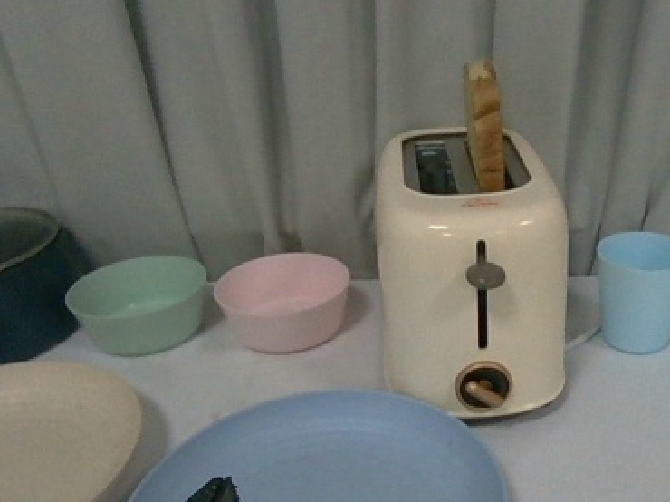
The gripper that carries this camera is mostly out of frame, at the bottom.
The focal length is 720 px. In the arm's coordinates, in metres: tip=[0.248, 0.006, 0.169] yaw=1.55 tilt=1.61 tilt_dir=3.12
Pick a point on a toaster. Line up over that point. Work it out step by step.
Toaster: at (471, 261)
Where the gripper would land: below the picture
Error right in the picture ~ 0.005 m
Error up in the picture ~ 0.341 m
Picture right, in the arm's axes = (cos(yaw), sin(yaw)) = (cos(1.55), sin(1.55)) = (0.021, 1.000)
Picture up, in the arm's axes = (-sin(yaw), cos(yaw)) = (-1.000, 0.021)
Move = error right * picture right + error up * picture up = 0.005 * (0.021, 1.000) + 0.341 * (-1.000, 0.021) = (-0.341, 0.012) m
Target = tip + move = (0.248, 0.006) + (-0.341, 0.012) = (-0.093, 0.018) m
Distance to move = sqrt((-0.341)**2 + 0.012**2) = 0.341 m
Lined up before moving (within 0.02 m)? 0.341 >= 0.02, so no
